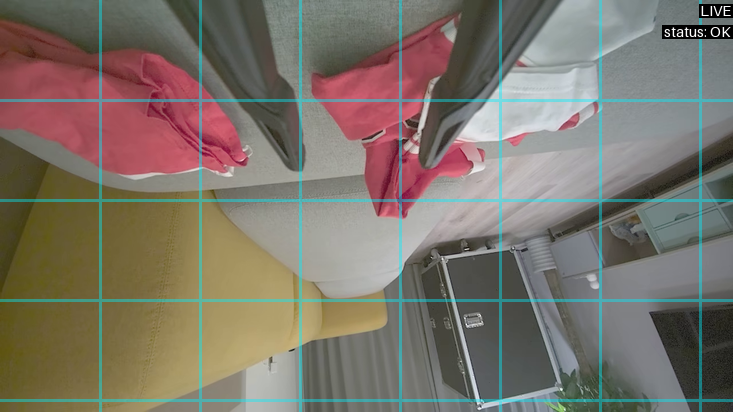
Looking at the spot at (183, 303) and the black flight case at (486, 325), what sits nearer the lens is the spot at (183, 303).
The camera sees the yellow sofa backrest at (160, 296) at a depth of 45.5 cm.
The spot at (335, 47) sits 22.3 cm from the camera.
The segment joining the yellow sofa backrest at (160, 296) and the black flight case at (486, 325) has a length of 247.4 cm.
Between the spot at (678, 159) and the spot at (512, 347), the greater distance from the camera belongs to the spot at (512, 347).
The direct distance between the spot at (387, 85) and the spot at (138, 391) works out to 57.5 cm.
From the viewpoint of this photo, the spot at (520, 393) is 209.2 cm away.
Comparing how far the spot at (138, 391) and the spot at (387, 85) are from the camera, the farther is the spot at (138, 391).
